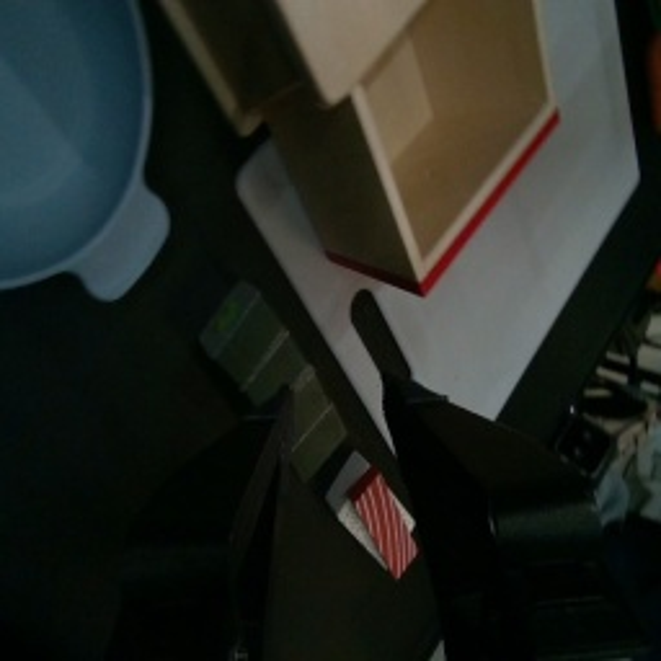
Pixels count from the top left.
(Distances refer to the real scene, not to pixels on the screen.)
Pixel (574, 528) and pixel (579, 551) sit about 0.3 cm from each other.
Pixel (564, 497) and pixel (45, 620) sit about 23.8 cm from each other.
Pixel (19, 574) and pixel (538, 546) sit about 22.6 cm from each other.
